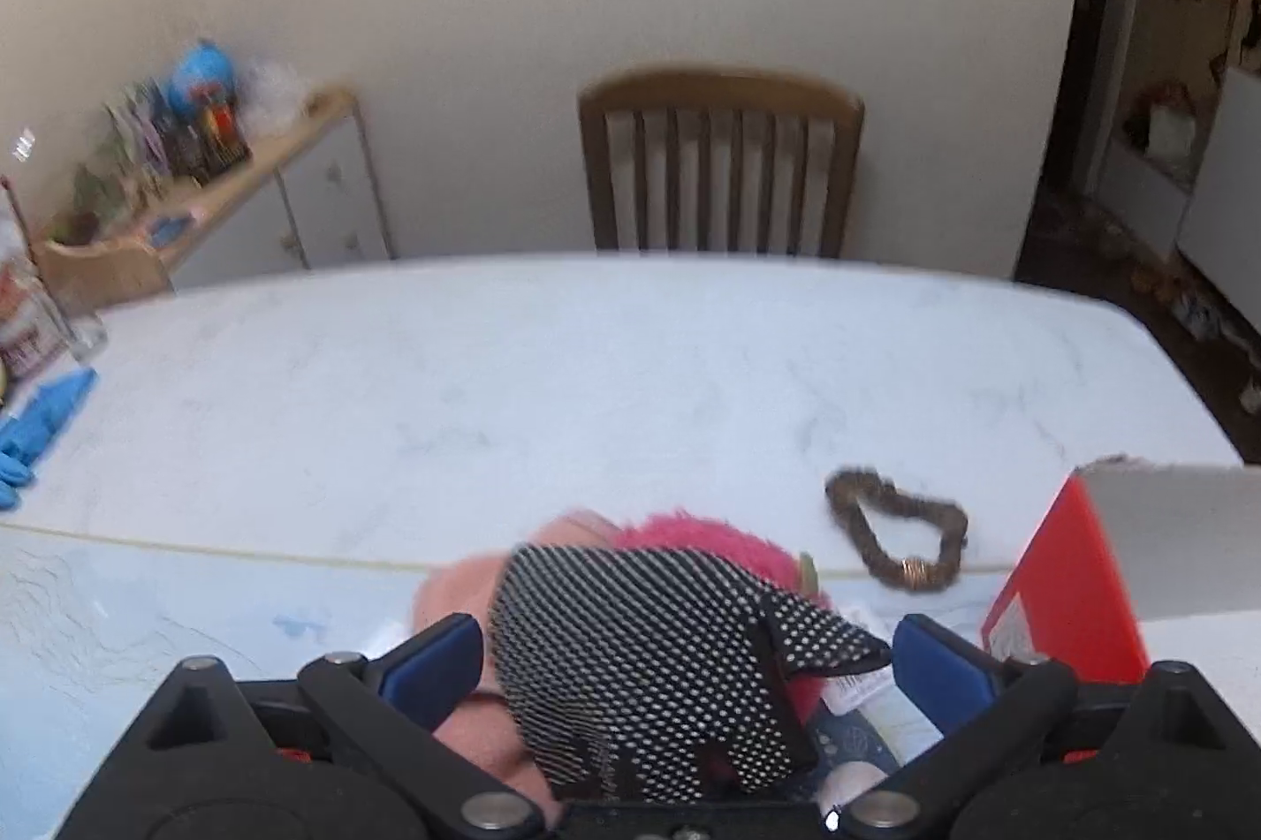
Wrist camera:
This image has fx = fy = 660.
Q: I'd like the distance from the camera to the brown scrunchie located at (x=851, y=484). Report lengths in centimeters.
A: Roughly 33.8 centimeters.
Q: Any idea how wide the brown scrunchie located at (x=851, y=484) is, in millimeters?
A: Roughly 71 millimeters.
